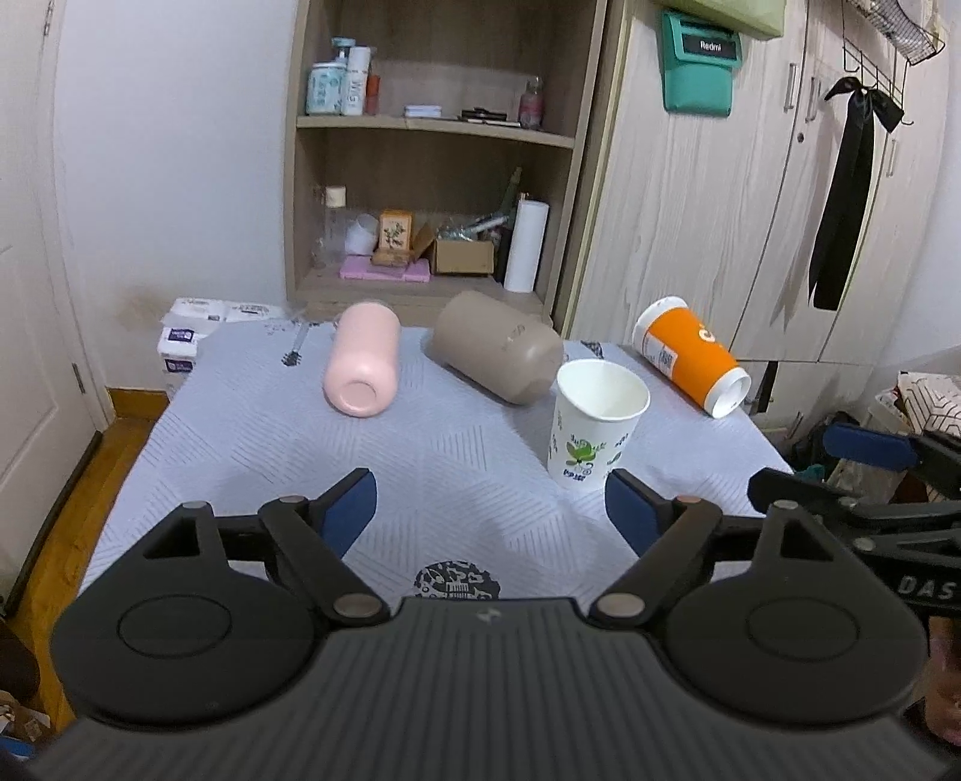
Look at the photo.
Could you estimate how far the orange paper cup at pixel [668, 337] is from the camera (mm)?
470
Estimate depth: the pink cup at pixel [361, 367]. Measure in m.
0.34
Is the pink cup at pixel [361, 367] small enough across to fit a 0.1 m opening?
yes
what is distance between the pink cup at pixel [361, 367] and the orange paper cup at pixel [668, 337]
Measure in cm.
33
